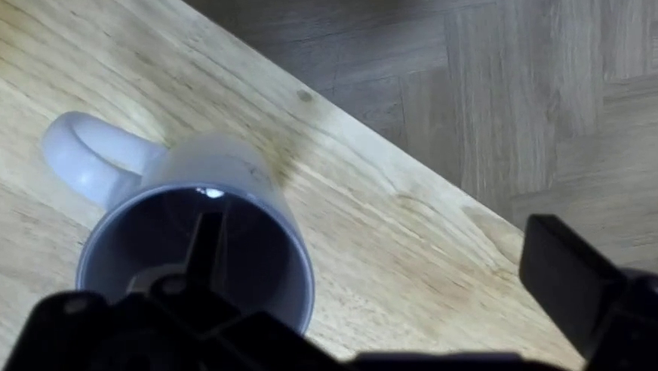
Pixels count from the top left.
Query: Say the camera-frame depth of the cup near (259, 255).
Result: About 28 cm.
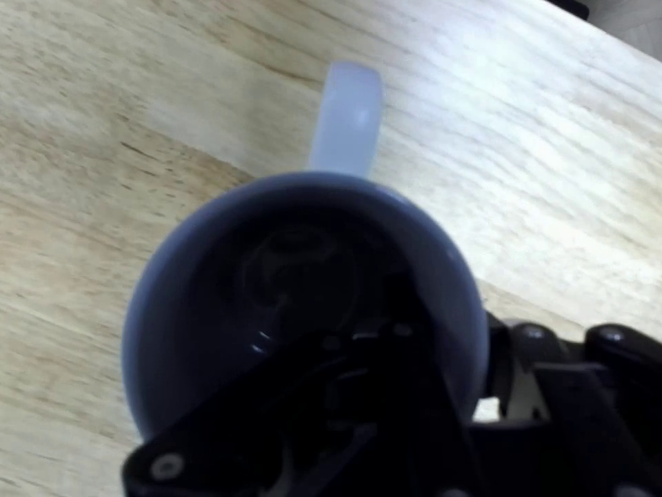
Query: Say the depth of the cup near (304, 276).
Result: About 24 cm.
